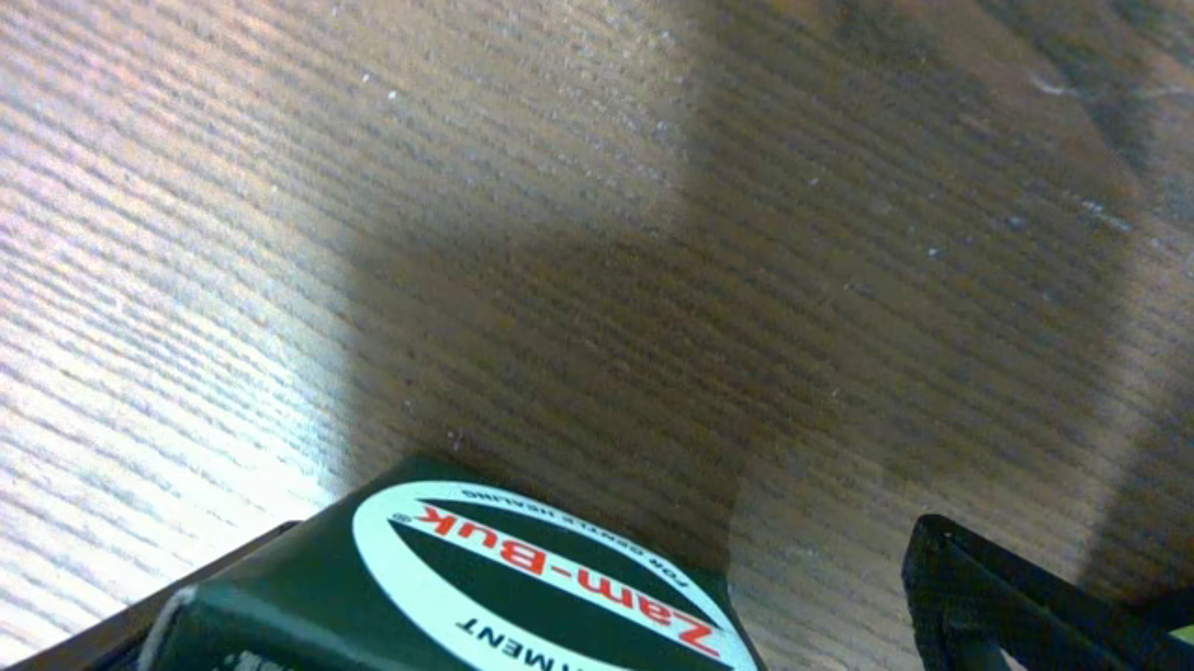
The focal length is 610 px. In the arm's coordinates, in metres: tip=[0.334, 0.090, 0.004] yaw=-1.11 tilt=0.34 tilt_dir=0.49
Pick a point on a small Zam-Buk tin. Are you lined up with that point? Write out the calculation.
Small Zam-Buk tin: pixel (525, 578)
Where the gripper would land: (595, 551)
Error right in the picture: about -0.009 m
Error up in the picture: about 0.004 m
Picture right, in the arm's axes = (cos(yaw), sin(yaw)) = (cos(-1.11), sin(-1.11)) = (0.445, -0.896)
Picture up, in the arm's axes = (-sin(yaw), cos(yaw)) = (0.896, 0.445)
Move = error right * picture right + error up * picture up = -0.009 * (0.445, -0.896) + 0.004 * (0.896, 0.445) = (0.000, 0.010) m
Target = tip + move = (0.334, 0.090) + (0.000, 0.010) = (0.334, 0.100) m
Length of the move = sqrt(0.000^2 + 0.010^2) = 0.010 m
Lined up (within 0.02 m)? 0.010 < 0.02, so yes
